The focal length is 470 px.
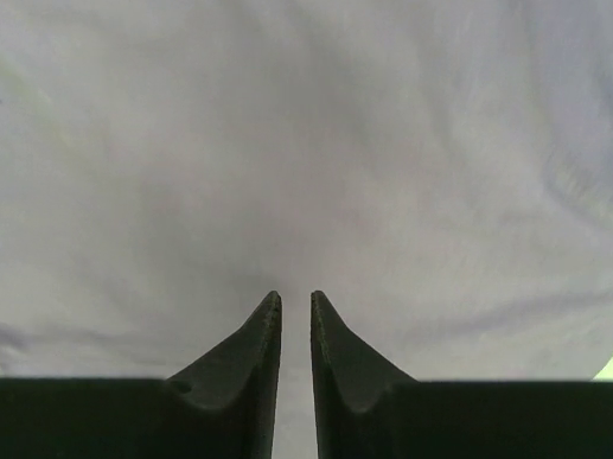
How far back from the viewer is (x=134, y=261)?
0.189m

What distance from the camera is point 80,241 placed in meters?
0.187

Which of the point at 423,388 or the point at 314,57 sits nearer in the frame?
the point at 423,388

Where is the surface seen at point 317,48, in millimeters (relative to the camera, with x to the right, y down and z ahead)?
(4, -62, 161)

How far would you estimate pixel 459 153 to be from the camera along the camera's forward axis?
6.71 inches

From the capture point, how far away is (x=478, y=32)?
0.158m

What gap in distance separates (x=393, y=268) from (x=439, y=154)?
0.047 m

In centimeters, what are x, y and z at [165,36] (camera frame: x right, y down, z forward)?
(-4.9, -6.7, 16.1)

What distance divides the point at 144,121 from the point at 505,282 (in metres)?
0.153

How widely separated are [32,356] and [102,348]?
0.111ft

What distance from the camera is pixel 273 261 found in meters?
0.186

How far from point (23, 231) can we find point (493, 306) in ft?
0.636

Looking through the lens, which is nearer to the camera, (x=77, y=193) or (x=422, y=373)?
(x=77, y=193)

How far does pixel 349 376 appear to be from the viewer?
0.264ft

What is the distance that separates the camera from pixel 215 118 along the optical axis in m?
0.170

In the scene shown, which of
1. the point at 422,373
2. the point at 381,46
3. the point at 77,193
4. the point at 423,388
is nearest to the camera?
the point at 423,388

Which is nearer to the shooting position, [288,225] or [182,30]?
[182,30]

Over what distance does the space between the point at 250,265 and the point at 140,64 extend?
0.084 m

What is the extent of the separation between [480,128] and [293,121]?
6.7 cm

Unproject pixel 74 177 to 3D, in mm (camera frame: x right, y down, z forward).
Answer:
(-90, -20, 178)

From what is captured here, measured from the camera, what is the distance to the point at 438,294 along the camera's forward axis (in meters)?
0.189

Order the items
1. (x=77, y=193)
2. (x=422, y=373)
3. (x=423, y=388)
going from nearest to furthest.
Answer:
(x=423, y=388)
(x=77, y=193)
(x=422, y=373)

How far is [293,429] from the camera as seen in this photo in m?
0.214
